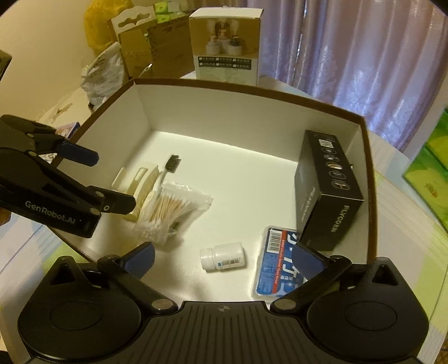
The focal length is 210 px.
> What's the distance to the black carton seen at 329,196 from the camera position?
I'd say 15.6 cm.
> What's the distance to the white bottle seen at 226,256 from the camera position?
I'd say 21.9 cm.
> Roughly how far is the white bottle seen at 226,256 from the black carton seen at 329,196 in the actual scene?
It's about 12.3 cm.
